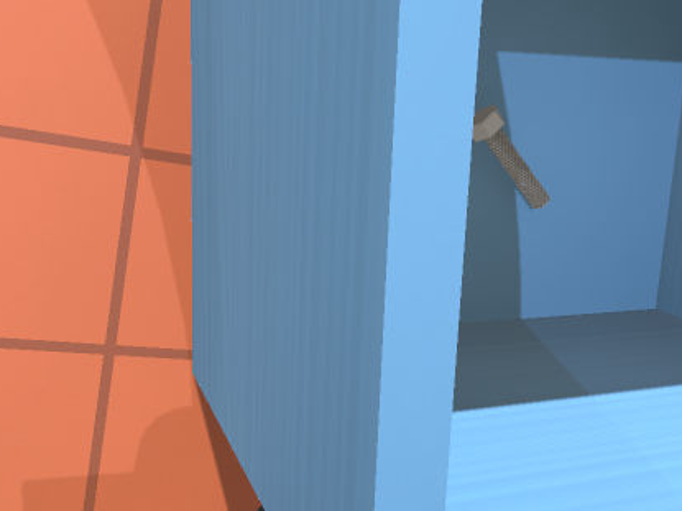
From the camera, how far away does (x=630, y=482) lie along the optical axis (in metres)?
0.101

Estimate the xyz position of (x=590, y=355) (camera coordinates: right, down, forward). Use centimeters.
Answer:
(4.6, 1.8, 14.9)

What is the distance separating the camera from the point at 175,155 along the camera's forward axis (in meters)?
0.143

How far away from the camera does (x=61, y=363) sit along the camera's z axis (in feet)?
0.471

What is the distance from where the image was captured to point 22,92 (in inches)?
5.22

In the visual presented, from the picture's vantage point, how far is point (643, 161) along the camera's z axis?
0.174 metres

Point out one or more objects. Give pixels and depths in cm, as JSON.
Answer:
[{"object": "bin", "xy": [590, 314], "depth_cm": 17.6}, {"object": "bolt", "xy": [508, 155], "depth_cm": 15.7}]

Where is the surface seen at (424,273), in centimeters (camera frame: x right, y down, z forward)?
(0.7, 0.1, 6.6)

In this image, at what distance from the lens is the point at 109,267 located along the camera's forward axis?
0.143m

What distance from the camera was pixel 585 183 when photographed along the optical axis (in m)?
0.170

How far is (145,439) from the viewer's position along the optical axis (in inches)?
5.97
